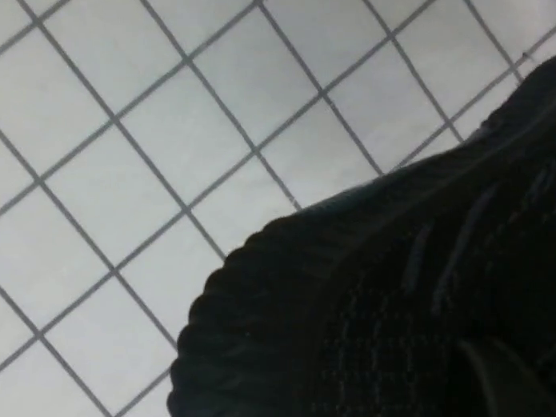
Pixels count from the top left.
Along the viewing direction, how far away is point (1,366)?
Answer: 29.1 cm
Straight-line distance, point (272,50) to point (111,227)?
Answer: 10.3 cm
How far is point (111,227) from me, looking through this camera?
Answer: 29.9 cm
What is the Euclidean distance between point (110,298) and point (30,42)?
Answer: 11.0 cm
How far from the camera would you say point (272,50) is?
Answer: 31.5 cm
what is distance of point (30,42) to the camera
Answer: 28.4 cm
